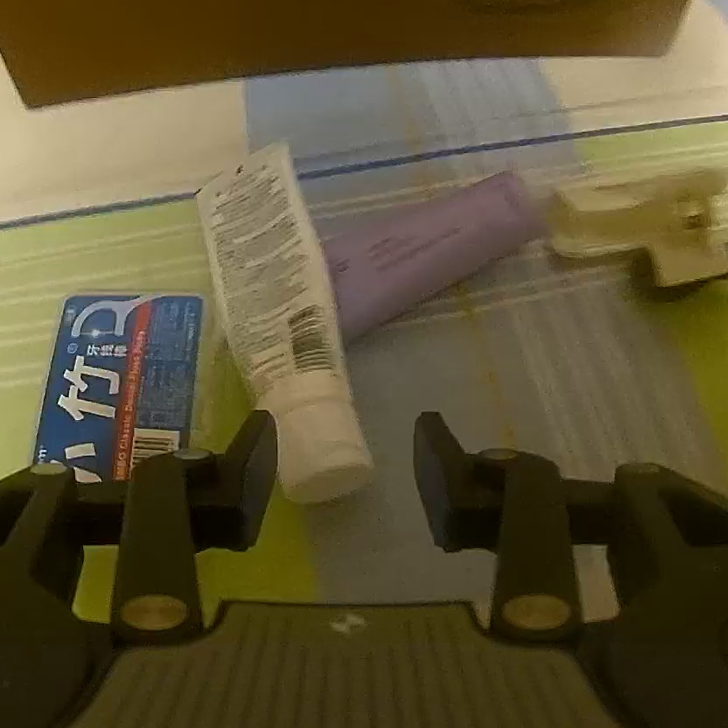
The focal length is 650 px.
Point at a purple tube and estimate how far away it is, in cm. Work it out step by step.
Pixel: (426, 255)
Endpoints: (406, 206), (447, 285)
Size in pixels = √((447 − 406)² + (285 − 206)²) = 89 px
Real size ≈ 3.2 cm
Distance from the camera = focal length × real size ÷ size in pixels = 650 × 3.2 ÷ 89 = 23.4 cm
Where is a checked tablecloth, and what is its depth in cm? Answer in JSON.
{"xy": [540, 430], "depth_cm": 21.0}
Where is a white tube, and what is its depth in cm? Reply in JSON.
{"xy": [277, 308], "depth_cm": 17.1}
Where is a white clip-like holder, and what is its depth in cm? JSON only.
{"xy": [645, 229], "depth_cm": 22.0}
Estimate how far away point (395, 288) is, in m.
0.225
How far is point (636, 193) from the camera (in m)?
0.219
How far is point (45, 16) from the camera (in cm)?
24.6
